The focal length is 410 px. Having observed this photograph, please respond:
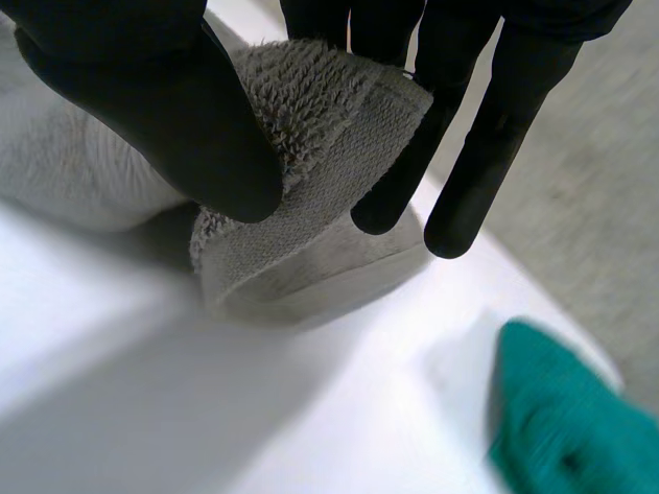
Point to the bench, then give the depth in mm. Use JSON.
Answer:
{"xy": [151, 395], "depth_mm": 169}

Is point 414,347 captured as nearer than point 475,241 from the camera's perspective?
Yes

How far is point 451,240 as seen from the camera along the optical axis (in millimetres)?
124

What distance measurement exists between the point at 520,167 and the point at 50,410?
1.963 ft

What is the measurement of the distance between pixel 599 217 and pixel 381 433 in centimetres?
48.9

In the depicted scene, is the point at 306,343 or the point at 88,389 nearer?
the point at 88,389

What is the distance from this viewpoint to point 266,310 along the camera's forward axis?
0.785 feet

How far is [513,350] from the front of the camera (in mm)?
349

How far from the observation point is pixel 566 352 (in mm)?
365

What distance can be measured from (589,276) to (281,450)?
21.84 inches

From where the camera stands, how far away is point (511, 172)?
59.0 cm

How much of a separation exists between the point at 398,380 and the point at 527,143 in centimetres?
44.4

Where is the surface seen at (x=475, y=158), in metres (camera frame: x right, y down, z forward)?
(0.044, -0.027, 0.123)

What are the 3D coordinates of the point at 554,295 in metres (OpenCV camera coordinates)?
(0.332, 0.071, 0.609)

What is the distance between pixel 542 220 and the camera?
0.588 meters

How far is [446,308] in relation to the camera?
0.373m

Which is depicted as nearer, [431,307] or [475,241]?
[431,307]

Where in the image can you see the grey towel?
(319, 114)

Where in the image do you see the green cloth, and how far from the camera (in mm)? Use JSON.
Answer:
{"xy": [558, 417], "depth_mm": 241}

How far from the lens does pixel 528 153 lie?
57.2cm
